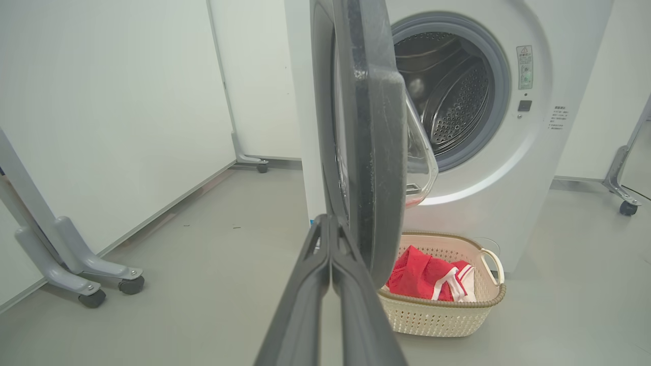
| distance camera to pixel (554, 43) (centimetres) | 43.2 |
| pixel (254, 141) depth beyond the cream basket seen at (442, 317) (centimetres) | 78.6 |
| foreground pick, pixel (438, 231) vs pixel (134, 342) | pixel (134, 342) |
